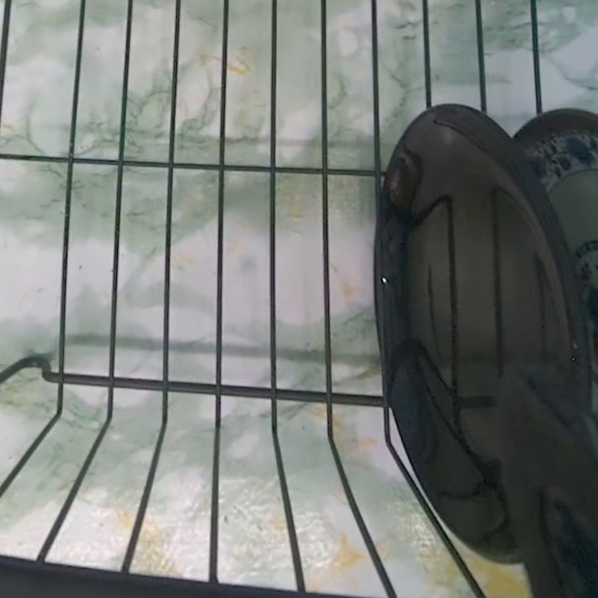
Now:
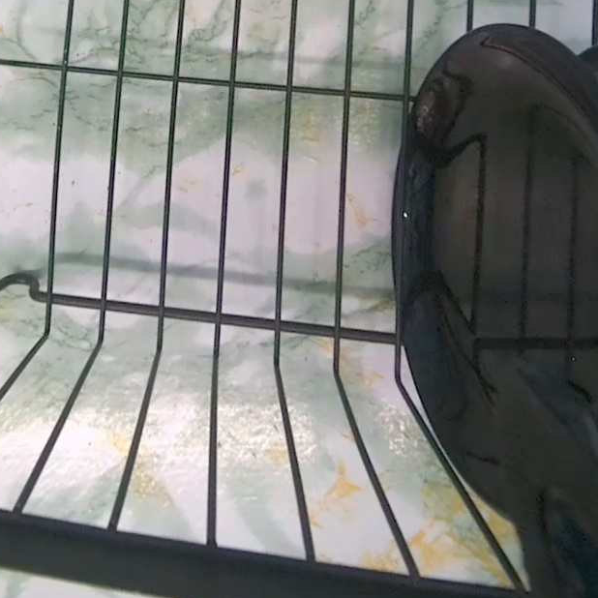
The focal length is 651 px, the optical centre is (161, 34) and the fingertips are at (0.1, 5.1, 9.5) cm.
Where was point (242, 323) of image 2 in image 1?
[241, 394]
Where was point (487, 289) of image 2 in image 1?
[465, 348]
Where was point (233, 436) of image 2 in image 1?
[239, 509]
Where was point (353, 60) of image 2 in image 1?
[329, 141]
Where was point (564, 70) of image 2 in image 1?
[495, 142]
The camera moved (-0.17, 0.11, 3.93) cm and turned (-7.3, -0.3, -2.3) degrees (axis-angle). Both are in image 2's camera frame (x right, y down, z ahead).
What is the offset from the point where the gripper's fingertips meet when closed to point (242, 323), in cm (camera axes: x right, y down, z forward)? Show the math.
Same point in image 1: (241, 394)
Lens distortion: small, but non-square pixels can throw off triangulation
Depth by eye ~ 30.1 cm
Right of the camera ~ 3.7 cm
Down from the camera ~ 12.5 cm
Offset = (right, down, depth) - fingertips = (3.7, 12.5, 30.1) - (0.1, 5.1, 9.5) = (3.6, 7.4, 20.6) cm
Between the fingers? no
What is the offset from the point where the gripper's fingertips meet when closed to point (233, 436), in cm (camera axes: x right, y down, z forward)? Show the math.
Same point in image 1: (239, 509)
Lens distortion: small, but non-square pixels can throw off triangulation
Depth by eye ~ 30.3 cm
Right of the camera ~ 3.3 cm
Down from the camera ~ 17.5 cm
Offset = (right, down, depth) - fingertips = (3.3, 17.5, 30.3) - (0.1, 5.1, 9.5) = (3.2, 12.4, 20.8) cm
Between the fingers? no
